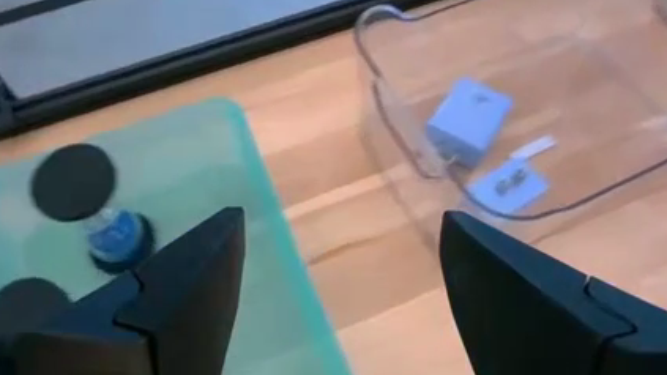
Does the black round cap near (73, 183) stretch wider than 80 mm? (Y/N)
N
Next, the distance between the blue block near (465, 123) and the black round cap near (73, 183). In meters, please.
0.268 m
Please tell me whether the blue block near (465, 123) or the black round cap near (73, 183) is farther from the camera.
the blue block
